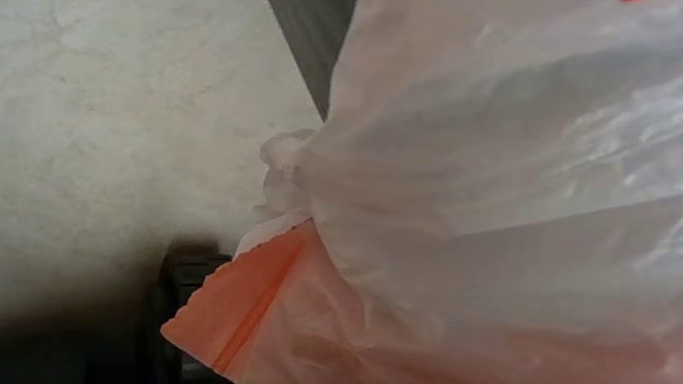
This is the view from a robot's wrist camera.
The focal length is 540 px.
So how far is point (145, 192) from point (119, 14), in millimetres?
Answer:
146 mm.
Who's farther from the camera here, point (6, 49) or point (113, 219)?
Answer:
Point (113, 219).
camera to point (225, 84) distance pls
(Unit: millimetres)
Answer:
379 mm.
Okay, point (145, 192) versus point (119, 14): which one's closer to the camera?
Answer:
Point (119, 14).
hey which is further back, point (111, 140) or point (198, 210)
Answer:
Point (198, 210).
